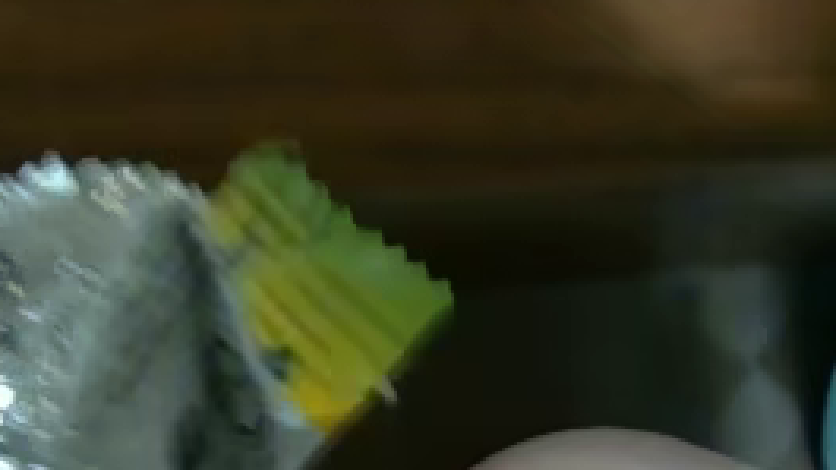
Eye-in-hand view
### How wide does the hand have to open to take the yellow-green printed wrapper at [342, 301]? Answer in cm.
1.2cm

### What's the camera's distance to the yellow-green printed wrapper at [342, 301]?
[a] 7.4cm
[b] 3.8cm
a

